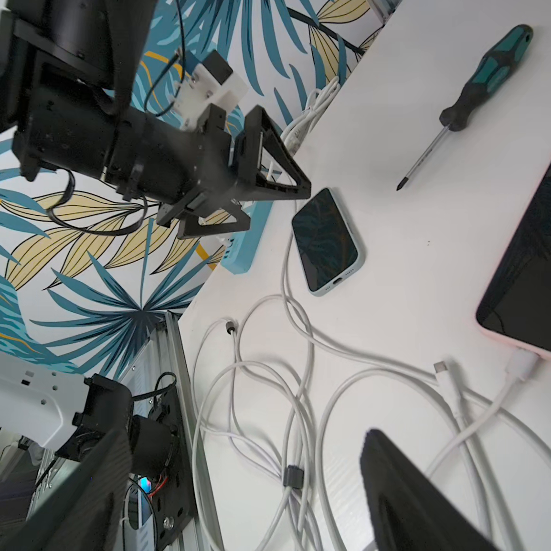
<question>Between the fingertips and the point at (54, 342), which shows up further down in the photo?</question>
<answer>the fingertips</answer>
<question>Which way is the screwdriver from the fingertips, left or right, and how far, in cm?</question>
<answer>23.6 cm to the right</answer>
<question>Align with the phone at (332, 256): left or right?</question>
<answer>right</answer>
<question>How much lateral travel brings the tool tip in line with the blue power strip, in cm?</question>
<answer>0.5 cm to the left</answer>
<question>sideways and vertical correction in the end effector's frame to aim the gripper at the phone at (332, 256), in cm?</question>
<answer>10.1 cm to the right / 7.5 cm down</answer>
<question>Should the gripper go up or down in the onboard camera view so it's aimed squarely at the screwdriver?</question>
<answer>up</answer>
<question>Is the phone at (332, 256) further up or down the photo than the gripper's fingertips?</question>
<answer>up</answer>
